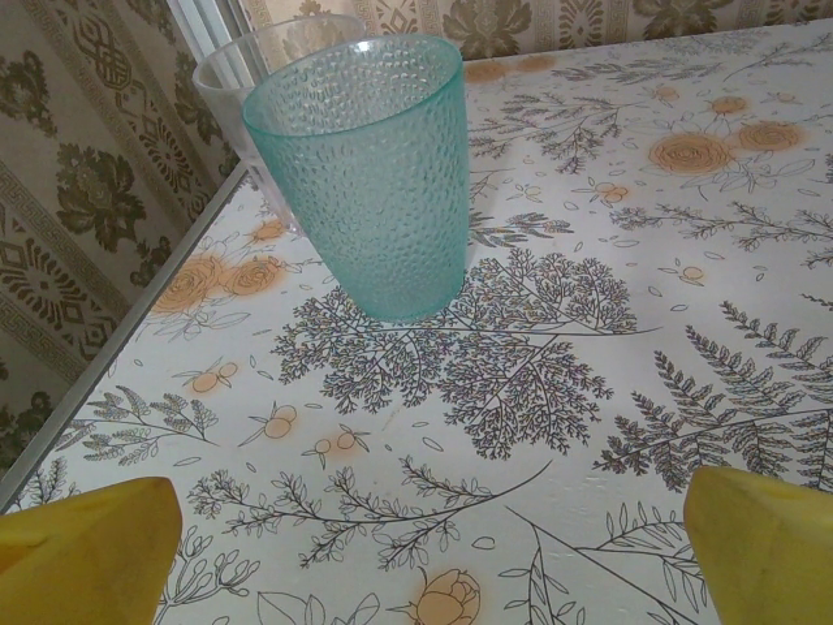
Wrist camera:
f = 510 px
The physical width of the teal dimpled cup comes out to seven centimetres.
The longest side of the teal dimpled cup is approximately eleven centimetres.
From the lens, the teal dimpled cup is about sixteen centimetres away.
